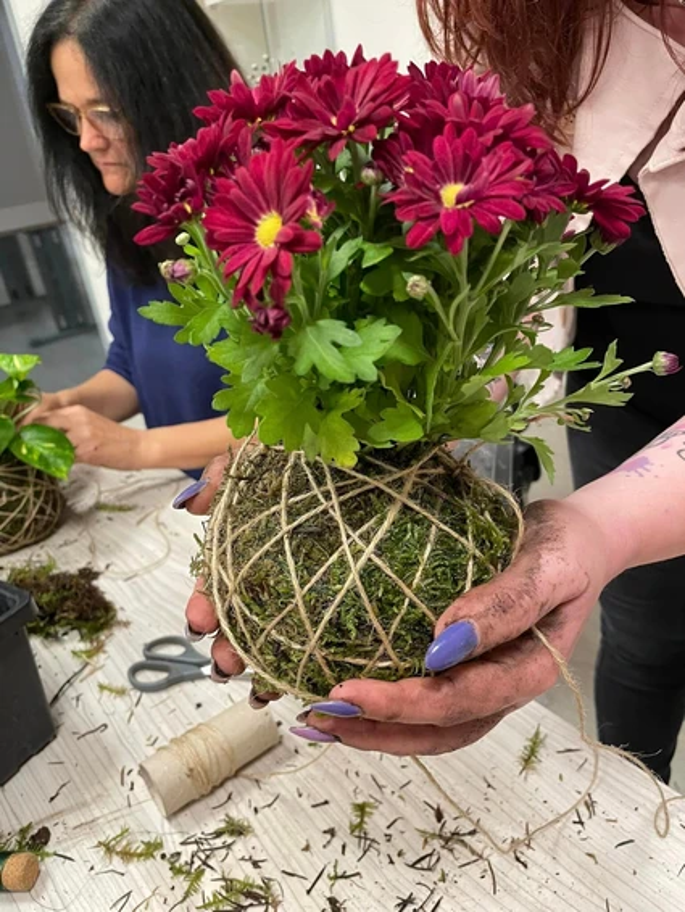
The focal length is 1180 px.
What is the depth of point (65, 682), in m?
0.95
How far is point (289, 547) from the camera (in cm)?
65.4
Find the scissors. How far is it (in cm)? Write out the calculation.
Position in the image: (170, 664)
Edges: (129, 672), (245, 675)
Span in the image = sqrt((245 - 129)**2 + (675 - 672)**2) = 116 px
True span ~ 9.2 cm
Distance from the camera = focal length * true span / span in the image = 1180 * 9.2 / 116 = 93.6 cm
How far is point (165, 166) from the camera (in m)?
0.61
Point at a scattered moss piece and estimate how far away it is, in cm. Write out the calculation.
Position in the image: (65, 601)
Edges: (10, 571), (112, 625)
Span in the image = sqrt((112 - 10)**2 + (625 - 571)**2) = 115 px
True span ~ 10.0 cm
Distance from the camera = focal length * true span / span in the image = 1180 * 10.0 / 115 = 102.6 cm
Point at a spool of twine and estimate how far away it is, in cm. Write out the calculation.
Position in the image: (207, 756)
Edges: (150, 791), (271, 716)
Span in the image = sqrt((271 - 150)**2 + (791 - 716)**2) = 142 px
True span ~ 9.9 cm
Distance from the camera = focal length * true span / span in the image = 1180 * 9.9 / 142 = 82.3 cm
